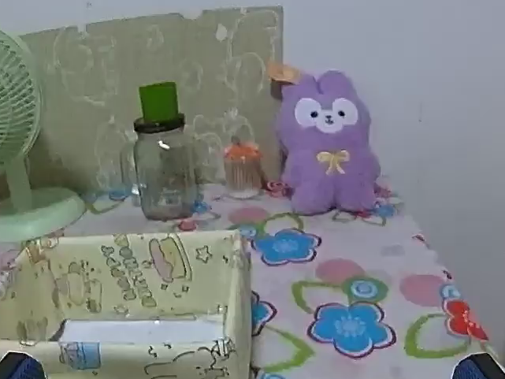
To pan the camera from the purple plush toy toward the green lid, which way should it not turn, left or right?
Right
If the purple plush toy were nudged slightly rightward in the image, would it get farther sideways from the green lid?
Yes
